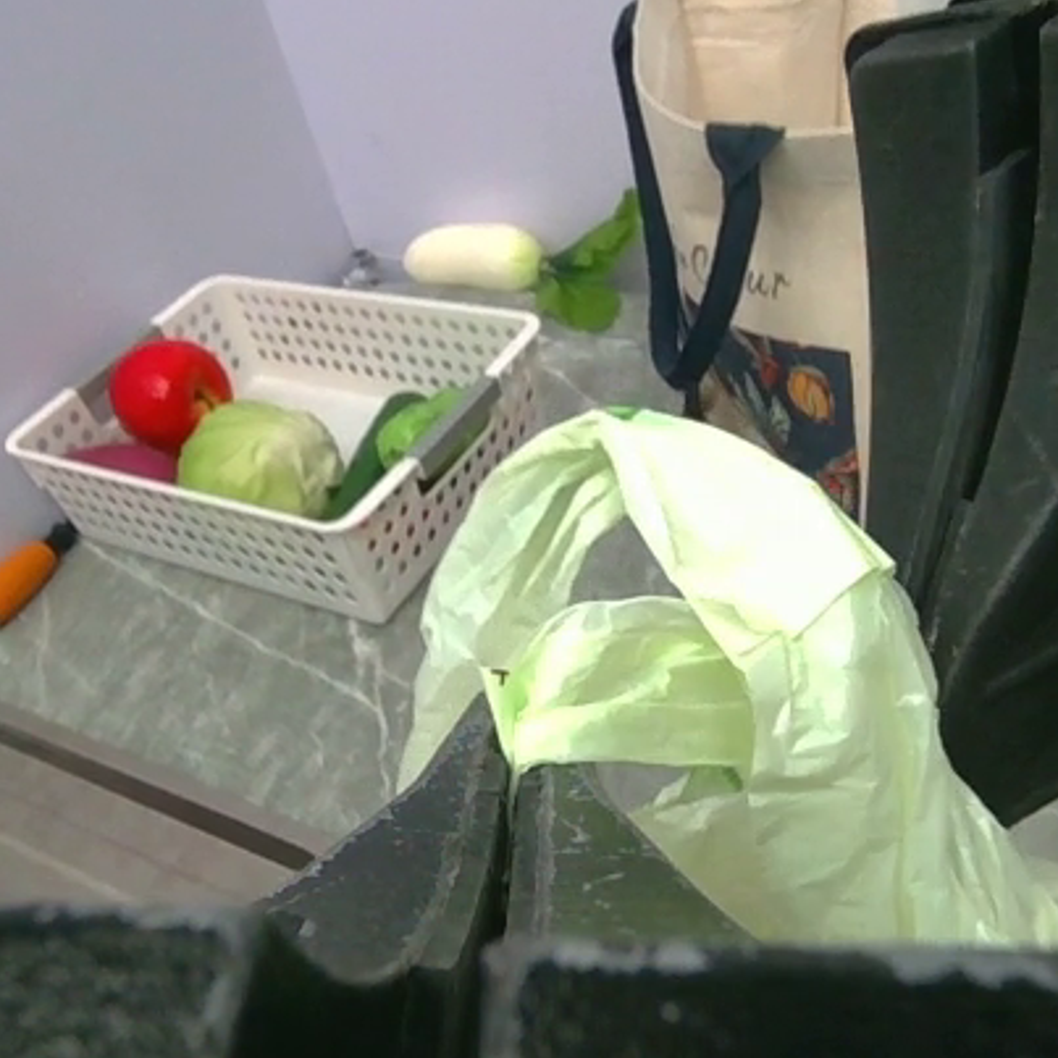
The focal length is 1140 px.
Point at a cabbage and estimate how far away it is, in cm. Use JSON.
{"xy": [263, 450], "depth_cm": 65.6}
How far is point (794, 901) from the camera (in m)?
0.130
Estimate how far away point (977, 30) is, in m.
0.148
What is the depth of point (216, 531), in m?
0.649
